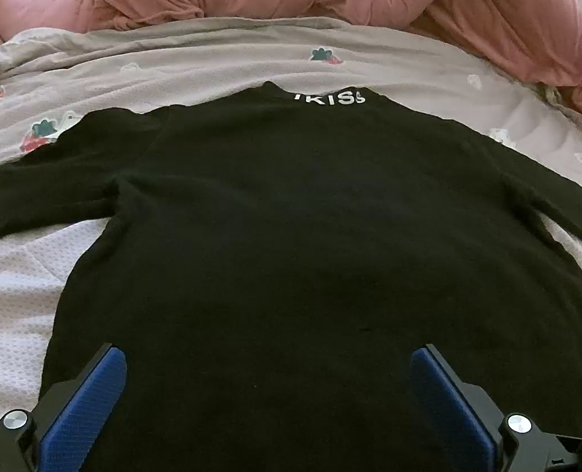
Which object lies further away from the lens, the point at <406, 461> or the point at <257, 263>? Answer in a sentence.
Checking the point at <406, 461> against the point at <257, 263>, the farther from the camera turns out to be the point at <257, 263>.
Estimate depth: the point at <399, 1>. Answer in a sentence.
The image puts the point at <399, 1> at a depth of 52.6cm.
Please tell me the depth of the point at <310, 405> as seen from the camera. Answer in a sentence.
The image puts the point at <310, 405> at a depth of 16.4cm.
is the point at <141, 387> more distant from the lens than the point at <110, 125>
No
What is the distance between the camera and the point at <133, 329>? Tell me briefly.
The depth of the point at <133, 329> is 17.6cm.
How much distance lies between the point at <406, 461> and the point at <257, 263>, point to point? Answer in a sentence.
From the point at <406, 461> to the point at <257, 263> it is 15.1cm.
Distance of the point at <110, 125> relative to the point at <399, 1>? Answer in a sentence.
The vector from the point at <399, 1> to the point at <110, 125> has a length of 55.3cm.
